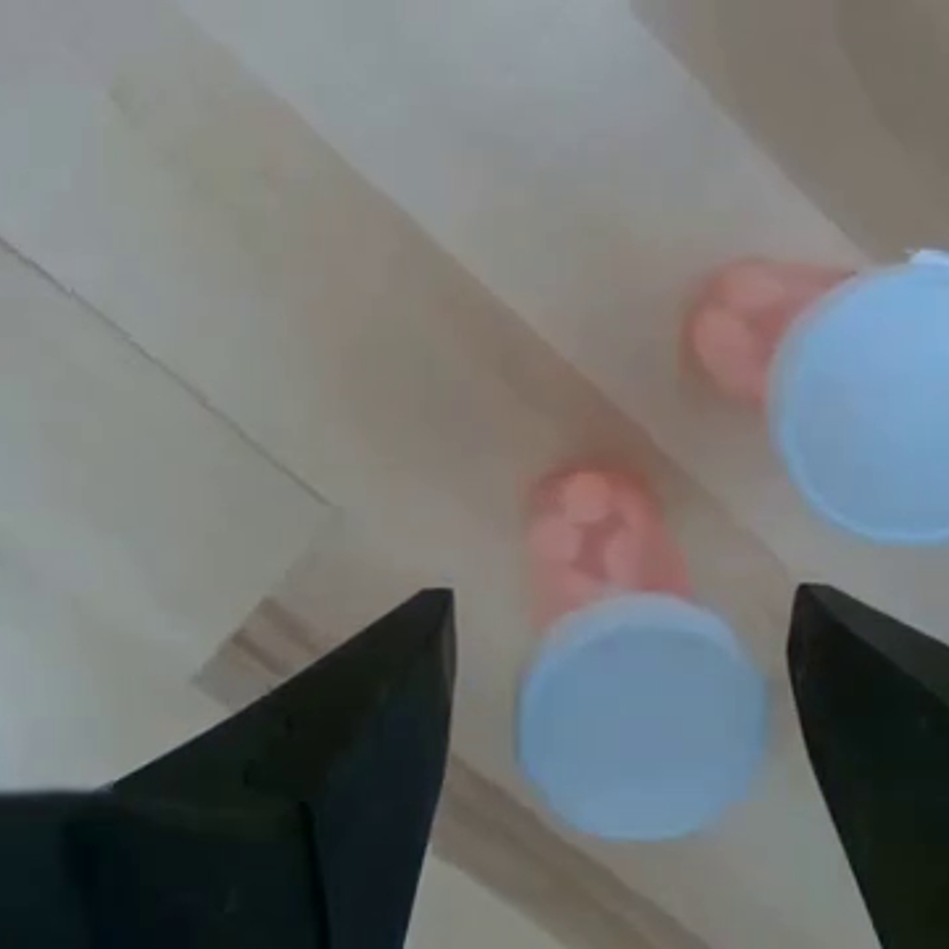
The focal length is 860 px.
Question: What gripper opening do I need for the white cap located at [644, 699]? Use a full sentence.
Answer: The breadth of the white cap located at [644, 699] is about 1.0 inches.

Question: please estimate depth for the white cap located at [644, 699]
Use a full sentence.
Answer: Measured from the camera, the white cap located at [644, 699] is 3.5 inches away.

